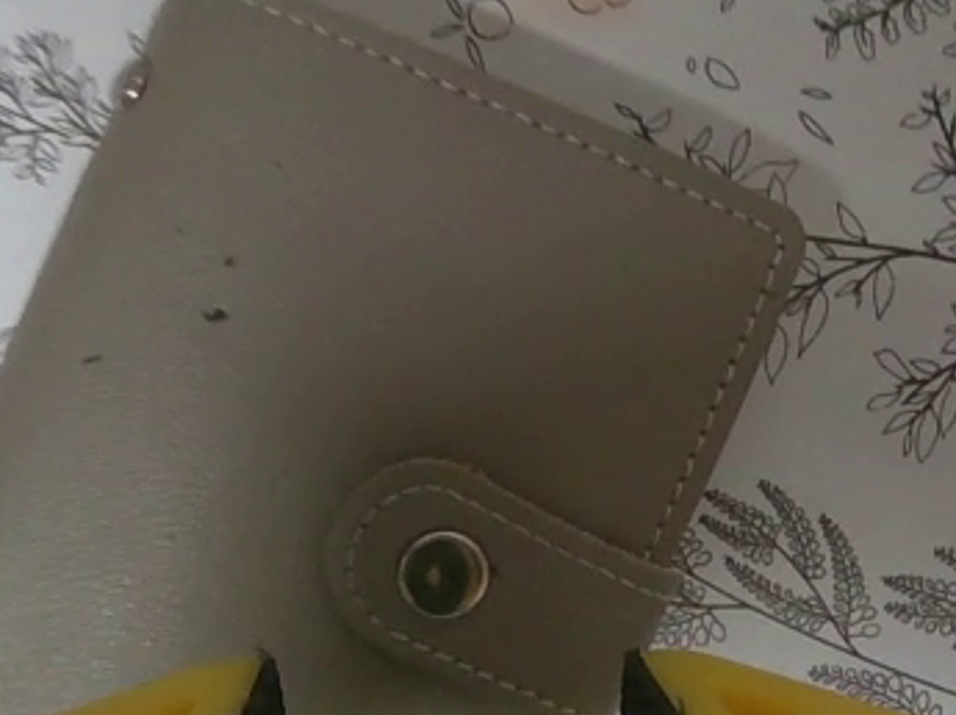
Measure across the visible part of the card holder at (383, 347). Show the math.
Physical size ≈ 8.1 cm
Edges: (19, 333), (657, 617)
Apparent size = √((657 - 19)² + (617 - 333)²) = 698 px
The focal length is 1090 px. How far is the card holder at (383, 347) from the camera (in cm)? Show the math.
Distance = focal length × physical size / apparent size = 1090 × 8.1 / 698 = 12.6 cm
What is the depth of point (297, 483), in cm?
12.3
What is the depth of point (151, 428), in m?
0.124
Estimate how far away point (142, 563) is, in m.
0.124
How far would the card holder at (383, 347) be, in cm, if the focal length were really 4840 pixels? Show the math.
Distance = focal length × physical size / apparent size = 4840 × 8.1 / 698 = 56.2 cm
